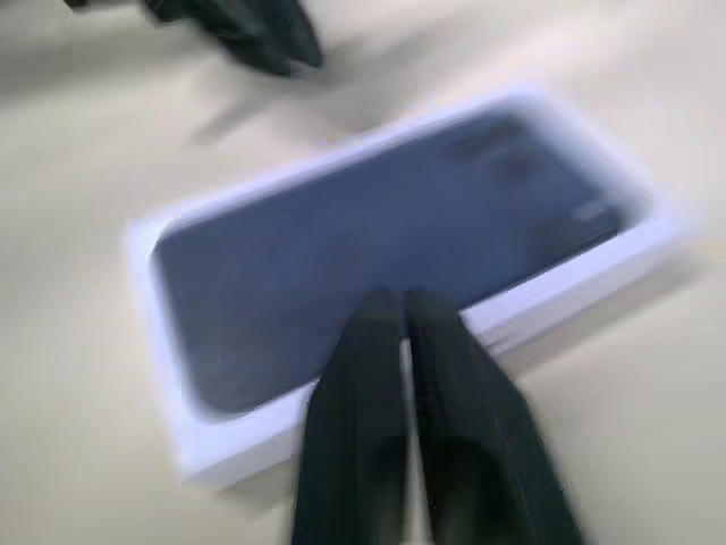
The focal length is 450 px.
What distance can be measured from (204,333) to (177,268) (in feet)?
0.08

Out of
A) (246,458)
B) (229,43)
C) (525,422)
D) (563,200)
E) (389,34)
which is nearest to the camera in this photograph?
(525,422)

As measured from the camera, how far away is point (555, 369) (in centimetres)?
13.7

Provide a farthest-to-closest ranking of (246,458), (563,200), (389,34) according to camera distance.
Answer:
(389,34) → (563,200) → (246,458)

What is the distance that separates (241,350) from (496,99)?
134mm

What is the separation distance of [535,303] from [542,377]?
29mm

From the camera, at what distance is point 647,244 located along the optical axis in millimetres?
140

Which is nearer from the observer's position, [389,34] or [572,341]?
[572,341]

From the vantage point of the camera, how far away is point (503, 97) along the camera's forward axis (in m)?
0.17

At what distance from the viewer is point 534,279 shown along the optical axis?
12.4 centimetres

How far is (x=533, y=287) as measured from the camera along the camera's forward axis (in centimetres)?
12.3

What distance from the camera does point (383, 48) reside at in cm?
25.3

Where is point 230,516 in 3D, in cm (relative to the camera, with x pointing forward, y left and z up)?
(11.8, 3.4, -6.5)

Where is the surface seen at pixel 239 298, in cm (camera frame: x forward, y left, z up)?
(12.4, 3.3, -0.7)

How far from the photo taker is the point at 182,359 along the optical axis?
0.375 ft

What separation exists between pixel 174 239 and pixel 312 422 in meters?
0.10

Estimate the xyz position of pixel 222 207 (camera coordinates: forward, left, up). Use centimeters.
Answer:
(14.5, 4.4, 2.1)

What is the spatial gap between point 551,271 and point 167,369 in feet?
0.35

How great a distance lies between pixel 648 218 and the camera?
14.4 cm

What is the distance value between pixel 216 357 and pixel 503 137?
121 millimetres

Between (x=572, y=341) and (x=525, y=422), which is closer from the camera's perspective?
(x=525, y=422)

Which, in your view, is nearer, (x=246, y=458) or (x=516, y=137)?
(x=246, y=458)

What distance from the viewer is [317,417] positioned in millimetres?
64
